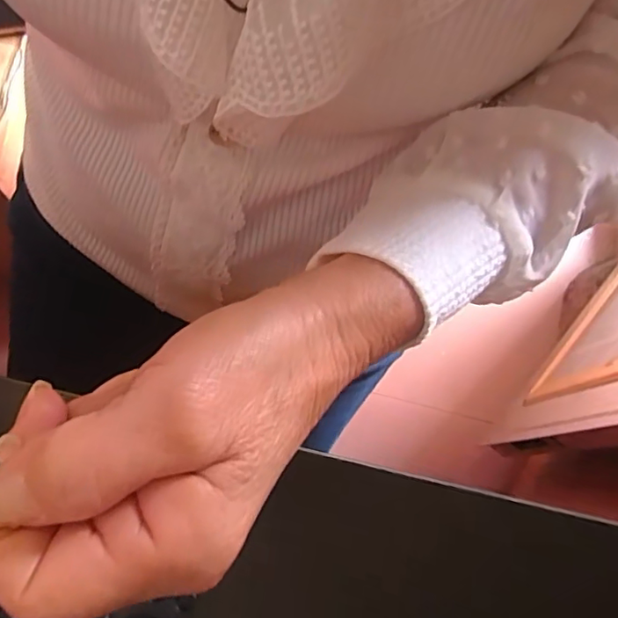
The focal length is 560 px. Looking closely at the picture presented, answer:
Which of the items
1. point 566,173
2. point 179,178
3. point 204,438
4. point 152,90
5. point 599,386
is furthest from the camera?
point 599,386

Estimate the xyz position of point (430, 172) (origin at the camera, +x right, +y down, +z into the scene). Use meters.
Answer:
(0.046, -0.054, 0.222)

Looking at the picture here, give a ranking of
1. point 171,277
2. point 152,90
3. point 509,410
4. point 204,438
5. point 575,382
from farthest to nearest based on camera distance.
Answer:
1. point 509,410
2. point 575,382
3. point 171,277
4. point 152,90
5. point 204,438

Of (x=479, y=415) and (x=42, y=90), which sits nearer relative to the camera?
(x=42, y=90)

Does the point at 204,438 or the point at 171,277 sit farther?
the point at 171,277

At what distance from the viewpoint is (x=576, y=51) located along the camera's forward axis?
239 millimetres

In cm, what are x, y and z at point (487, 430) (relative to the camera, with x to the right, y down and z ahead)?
(25.7, 17.7, 87.7)

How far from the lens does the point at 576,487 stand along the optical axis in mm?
710

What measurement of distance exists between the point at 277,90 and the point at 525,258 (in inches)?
4.23

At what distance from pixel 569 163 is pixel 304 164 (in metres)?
0.119

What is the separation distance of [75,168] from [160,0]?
0.630 ft

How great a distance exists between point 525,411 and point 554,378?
0.060 m

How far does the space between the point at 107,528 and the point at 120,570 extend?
0.010 meters

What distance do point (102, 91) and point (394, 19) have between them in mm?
152

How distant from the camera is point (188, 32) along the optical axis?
0.560ft

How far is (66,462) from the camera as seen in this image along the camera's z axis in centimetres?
12.6

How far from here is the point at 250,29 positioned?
0.563ft

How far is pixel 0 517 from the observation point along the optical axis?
0.134m

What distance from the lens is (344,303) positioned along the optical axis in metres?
0.176

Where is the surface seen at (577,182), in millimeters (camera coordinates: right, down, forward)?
(95, -47, 213)

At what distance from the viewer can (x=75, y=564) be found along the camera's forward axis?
0.131 meters

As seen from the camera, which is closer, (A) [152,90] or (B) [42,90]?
(A) [152,90]

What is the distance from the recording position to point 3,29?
553 millimetres
